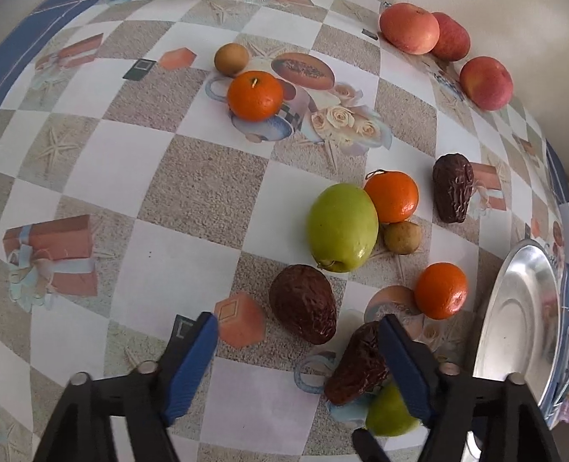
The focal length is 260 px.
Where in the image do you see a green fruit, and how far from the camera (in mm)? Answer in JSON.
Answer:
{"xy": [388, 413], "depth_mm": 116}

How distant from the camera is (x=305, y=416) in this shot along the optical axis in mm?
131

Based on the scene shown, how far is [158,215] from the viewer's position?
0.142 m

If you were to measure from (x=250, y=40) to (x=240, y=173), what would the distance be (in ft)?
0.453

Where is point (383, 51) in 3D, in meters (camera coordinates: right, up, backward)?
(0.105, 0.200, -0.219)

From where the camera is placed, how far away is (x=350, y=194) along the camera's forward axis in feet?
0.436

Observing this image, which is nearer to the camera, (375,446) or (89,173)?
(375,446)

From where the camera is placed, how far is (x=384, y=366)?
0.119 meters

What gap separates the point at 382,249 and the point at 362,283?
0.094 ft

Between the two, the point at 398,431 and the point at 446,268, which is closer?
the point at 398,431

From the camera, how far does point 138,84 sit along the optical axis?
15.6 cm

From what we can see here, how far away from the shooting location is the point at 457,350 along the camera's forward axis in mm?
166

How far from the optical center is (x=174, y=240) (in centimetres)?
14.1

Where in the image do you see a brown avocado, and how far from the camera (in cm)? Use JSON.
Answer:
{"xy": [302, 303], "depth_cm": 11.7}

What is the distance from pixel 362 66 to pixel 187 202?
19.9cm

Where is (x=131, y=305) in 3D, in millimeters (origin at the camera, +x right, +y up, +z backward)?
(-89, -42, -126)

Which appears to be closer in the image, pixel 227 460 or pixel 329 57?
pixel 227 460

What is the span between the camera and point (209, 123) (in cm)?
16.2

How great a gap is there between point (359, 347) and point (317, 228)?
71 mm
